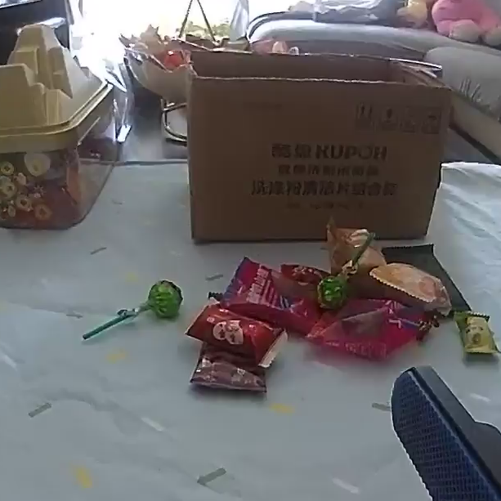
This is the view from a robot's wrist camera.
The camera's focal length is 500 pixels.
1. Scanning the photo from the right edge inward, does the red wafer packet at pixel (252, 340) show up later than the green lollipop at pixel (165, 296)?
No
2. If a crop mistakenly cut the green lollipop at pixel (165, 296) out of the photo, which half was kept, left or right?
Right
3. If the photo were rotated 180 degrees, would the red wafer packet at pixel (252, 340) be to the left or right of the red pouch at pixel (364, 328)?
Right
